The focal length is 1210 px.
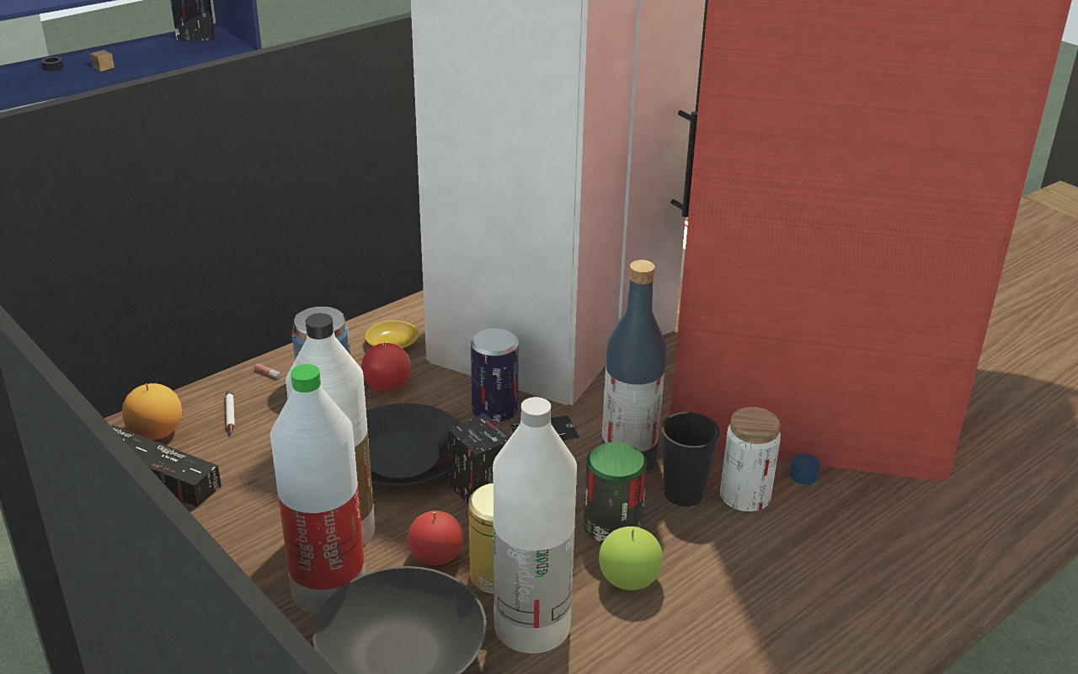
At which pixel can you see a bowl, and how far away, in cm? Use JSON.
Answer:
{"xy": [392, 334], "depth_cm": 189.4}

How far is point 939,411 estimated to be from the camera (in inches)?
61.59

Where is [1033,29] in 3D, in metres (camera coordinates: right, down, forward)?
(0.525, -0.326, 1.288)

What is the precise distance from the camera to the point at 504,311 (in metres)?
1.718

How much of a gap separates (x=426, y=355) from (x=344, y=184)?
44.6 cm

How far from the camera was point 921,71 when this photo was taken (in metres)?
1.334

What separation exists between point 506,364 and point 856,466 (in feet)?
1.611

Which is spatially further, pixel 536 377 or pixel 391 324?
pixel 391 324

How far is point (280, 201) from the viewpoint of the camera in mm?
2052

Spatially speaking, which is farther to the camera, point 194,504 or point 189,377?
point 189,377

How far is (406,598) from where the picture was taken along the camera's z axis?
55.24 inches

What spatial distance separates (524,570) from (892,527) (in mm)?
528

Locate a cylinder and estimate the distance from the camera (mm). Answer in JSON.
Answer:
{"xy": [804, 468], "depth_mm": 1601}

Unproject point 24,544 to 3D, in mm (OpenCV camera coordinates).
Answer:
(-850, 343, 2008)

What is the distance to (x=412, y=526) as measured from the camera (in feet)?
4.787

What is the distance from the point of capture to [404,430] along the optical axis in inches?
66.48

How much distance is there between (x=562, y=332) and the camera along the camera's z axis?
168.9cm

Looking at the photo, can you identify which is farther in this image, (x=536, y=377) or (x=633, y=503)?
(x=536, y=377)

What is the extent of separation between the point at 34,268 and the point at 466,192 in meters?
0.680
